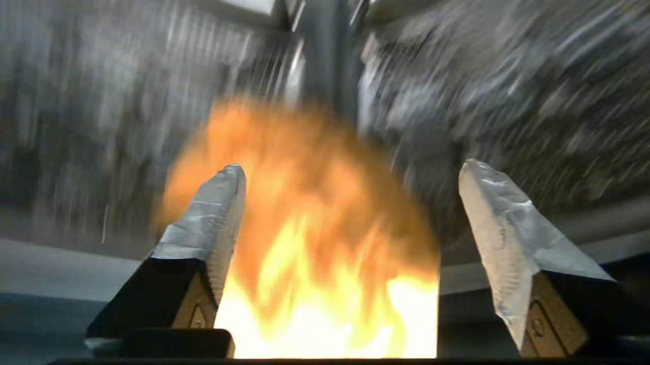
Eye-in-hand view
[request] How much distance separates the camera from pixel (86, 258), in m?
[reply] 0.213 metres
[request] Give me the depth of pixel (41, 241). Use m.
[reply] 0.206 metres
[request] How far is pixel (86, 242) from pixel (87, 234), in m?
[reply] 0.007 metres
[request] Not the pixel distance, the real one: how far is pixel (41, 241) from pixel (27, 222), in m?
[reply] 0.018 metres
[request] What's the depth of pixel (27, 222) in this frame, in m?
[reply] 0.210 metres
